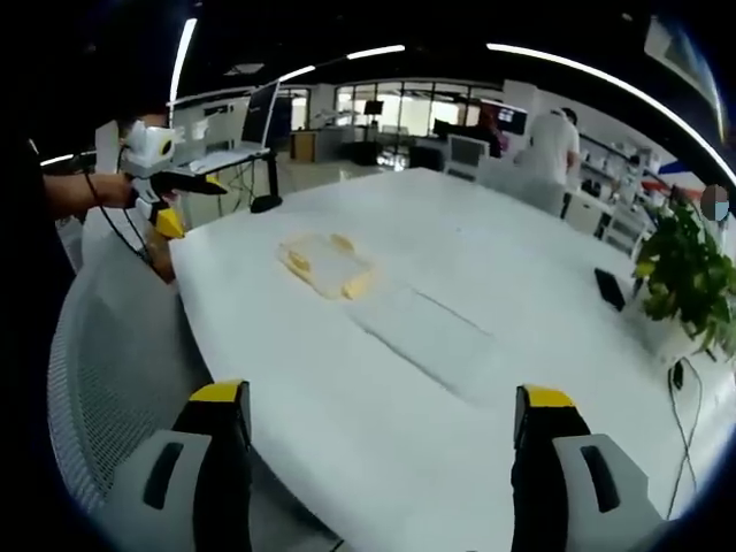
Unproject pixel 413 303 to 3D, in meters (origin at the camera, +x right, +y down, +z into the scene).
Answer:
(0.052, 0.033, 0.351)

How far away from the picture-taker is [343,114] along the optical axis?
4.707 meters

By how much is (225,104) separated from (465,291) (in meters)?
7.047

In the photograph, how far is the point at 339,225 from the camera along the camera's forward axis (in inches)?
21.12

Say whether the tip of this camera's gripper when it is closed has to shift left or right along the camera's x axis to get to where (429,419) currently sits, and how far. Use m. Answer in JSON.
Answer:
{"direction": "right", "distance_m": 0.041}

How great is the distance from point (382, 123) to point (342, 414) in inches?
242.74

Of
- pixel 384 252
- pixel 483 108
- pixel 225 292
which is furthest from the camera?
pixel 483 108

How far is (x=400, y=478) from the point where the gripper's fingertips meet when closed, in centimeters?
12.7

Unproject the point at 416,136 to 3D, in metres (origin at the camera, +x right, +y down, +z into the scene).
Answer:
(0.890, -3.256, 4.788)

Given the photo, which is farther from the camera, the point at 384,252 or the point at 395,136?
the point at 395,136

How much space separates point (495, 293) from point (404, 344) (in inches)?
7.74

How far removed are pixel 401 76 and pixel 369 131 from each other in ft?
5.988

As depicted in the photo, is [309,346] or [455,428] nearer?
[455,428]

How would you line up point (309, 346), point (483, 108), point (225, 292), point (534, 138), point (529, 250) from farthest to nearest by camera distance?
1. point (483, 108)
2. point (534, 138)
3. point (529, 250)
4. point (225, 292)
5. point (309, 346)

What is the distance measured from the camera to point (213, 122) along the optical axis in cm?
401.9

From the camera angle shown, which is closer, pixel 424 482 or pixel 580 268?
pixel 424 482

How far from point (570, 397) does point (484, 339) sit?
0.157m

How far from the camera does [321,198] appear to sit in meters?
0.687

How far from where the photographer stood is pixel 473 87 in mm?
4127

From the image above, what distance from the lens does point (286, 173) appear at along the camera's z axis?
156.10 inches

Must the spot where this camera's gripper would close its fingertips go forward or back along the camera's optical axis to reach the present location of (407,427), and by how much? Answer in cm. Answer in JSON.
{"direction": "forward", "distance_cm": 7.9}

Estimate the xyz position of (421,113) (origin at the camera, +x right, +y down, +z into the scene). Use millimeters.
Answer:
(1037, -3942, 4722)

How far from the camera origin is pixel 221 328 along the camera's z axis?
0.920 feet

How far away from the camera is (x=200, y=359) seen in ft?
0.798

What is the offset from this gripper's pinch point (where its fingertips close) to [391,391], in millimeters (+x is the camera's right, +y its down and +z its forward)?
(4, 63, 112)

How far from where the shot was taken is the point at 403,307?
342mm

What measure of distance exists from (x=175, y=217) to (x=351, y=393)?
295 mm
